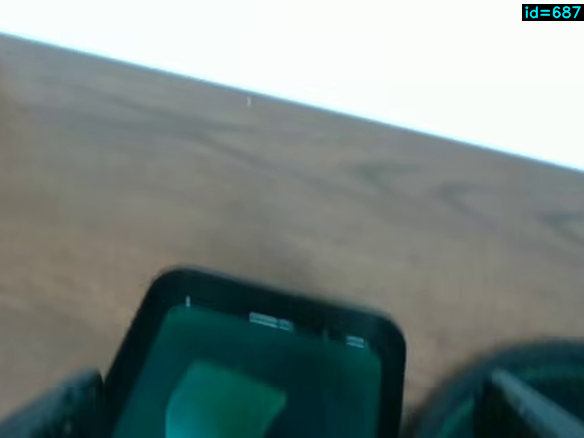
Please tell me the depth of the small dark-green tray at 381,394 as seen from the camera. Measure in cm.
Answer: 37.0
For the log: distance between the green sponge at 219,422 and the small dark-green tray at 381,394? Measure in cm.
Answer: 12.0
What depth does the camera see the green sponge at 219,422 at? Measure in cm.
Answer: 31.9
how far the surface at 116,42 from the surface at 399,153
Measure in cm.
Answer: 35.6
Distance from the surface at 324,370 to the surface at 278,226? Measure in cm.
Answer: 14.8
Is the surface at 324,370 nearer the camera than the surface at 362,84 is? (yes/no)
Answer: Yes.
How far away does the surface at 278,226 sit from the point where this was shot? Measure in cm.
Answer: 47.6
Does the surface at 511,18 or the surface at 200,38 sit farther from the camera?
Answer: surface at 200,38
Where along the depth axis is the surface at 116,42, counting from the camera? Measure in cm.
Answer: 60.9
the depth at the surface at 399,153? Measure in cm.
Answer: 56.9
